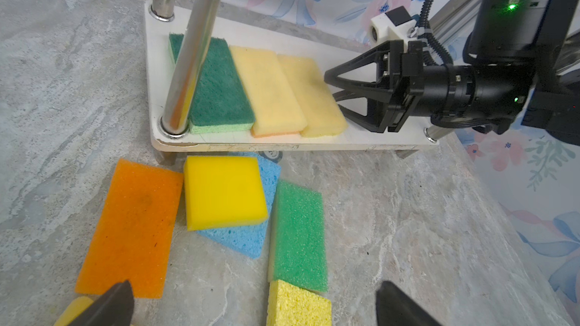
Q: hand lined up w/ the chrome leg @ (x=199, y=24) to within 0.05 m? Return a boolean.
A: false
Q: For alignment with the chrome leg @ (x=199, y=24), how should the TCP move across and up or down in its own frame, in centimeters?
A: 3 cm to the left / 8 cm up
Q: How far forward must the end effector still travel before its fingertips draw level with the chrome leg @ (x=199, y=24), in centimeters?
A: 11 cm
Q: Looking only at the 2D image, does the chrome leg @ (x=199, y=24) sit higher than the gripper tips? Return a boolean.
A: true
